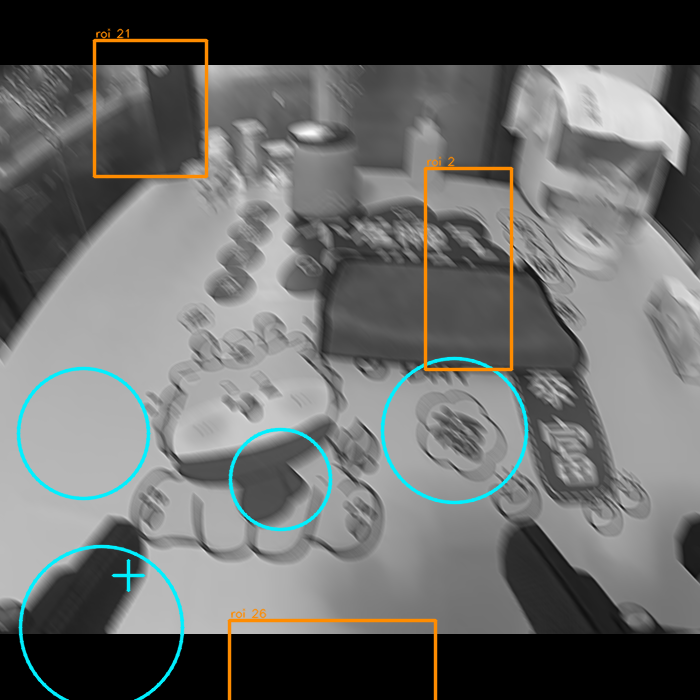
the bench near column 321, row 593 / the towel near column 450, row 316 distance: 32.7 cm.
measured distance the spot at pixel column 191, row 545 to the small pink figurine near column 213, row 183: 59.0 cm.
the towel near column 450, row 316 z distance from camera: 48.4 cm.
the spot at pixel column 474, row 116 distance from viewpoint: 77.0 cm.
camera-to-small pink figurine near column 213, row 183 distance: 67.3 cm.
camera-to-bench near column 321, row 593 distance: 28.1 cm.
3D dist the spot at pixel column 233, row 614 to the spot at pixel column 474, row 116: 91.7 cm.
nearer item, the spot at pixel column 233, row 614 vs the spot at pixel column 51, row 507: The spot at pixel column 233, row 614.
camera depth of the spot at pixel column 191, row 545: 30.0 cm.
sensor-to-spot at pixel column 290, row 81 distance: 72.2 cm.
